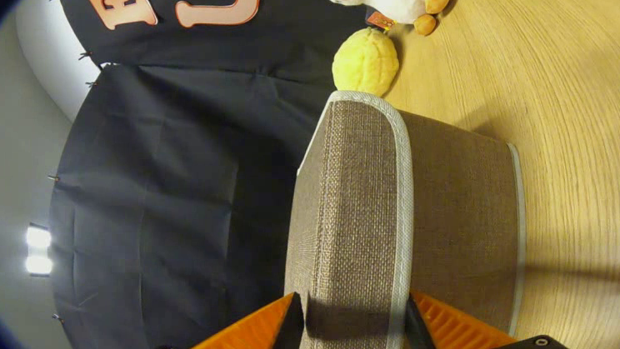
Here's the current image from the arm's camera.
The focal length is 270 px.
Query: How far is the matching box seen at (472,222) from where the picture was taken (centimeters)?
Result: 16.8 cm
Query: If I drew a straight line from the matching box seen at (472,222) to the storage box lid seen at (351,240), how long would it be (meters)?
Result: 0.104 m
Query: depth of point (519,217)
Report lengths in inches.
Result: 7.2 in
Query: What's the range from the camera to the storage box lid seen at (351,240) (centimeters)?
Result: 12.7 cm
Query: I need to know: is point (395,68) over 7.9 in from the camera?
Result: yes
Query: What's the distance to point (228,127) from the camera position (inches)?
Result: 42.0 in
